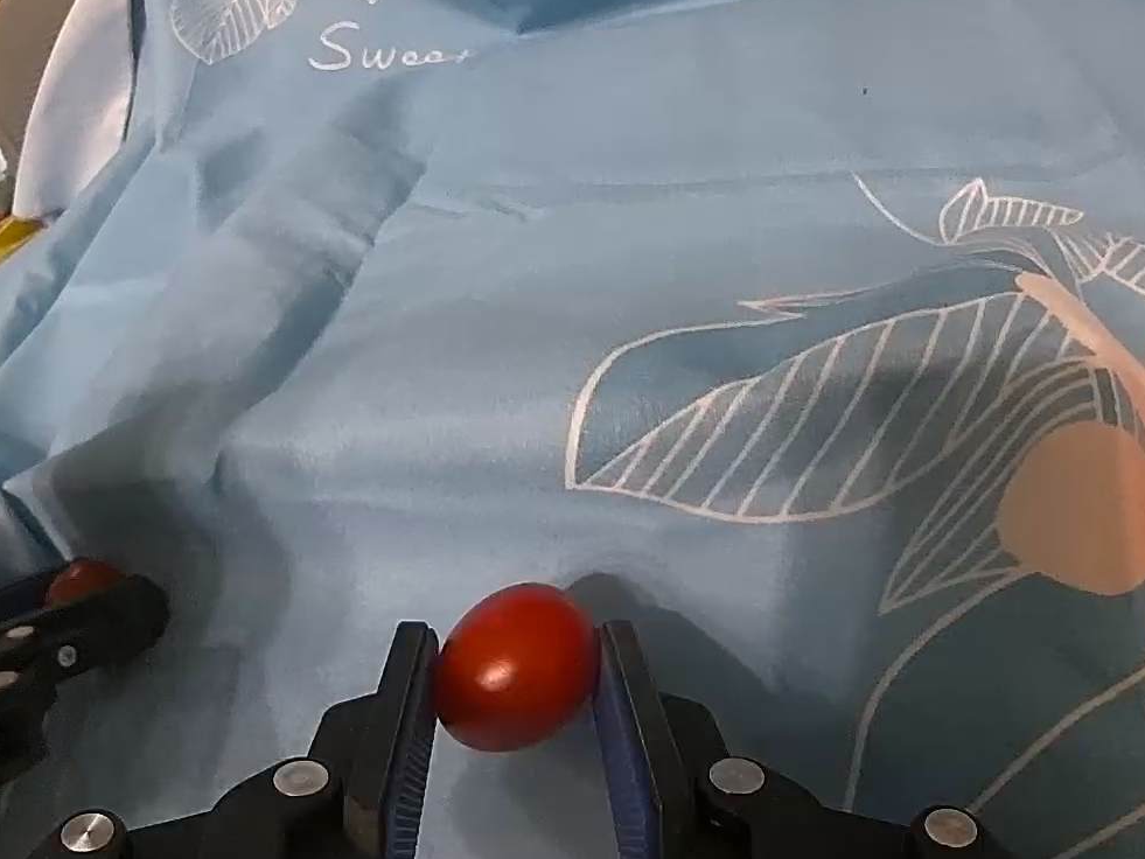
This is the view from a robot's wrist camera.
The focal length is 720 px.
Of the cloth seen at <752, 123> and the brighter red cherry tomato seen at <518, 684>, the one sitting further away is the cloth.
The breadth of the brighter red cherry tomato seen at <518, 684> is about 29 millimetres.
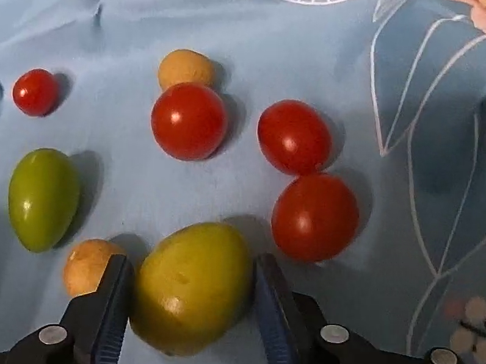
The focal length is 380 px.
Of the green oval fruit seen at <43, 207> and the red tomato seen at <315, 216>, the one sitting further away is the green oval fruit.
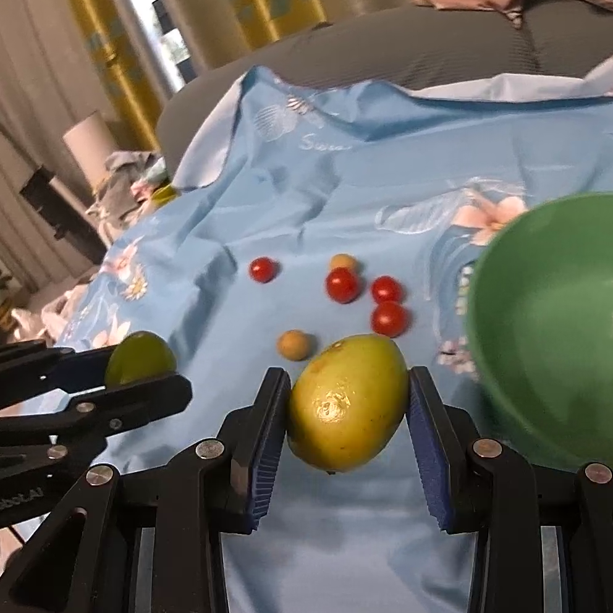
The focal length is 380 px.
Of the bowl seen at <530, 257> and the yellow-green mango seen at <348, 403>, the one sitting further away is the bowl.
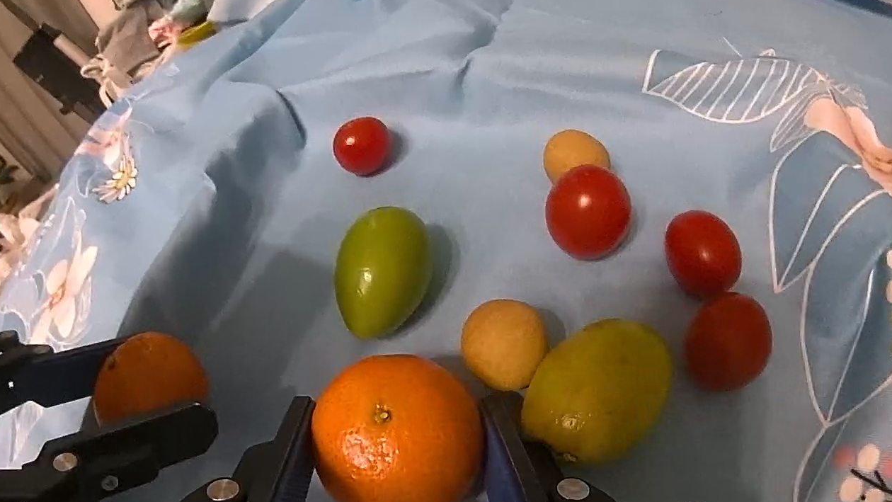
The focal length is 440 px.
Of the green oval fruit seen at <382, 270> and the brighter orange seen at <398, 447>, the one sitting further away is the green oval fruit.
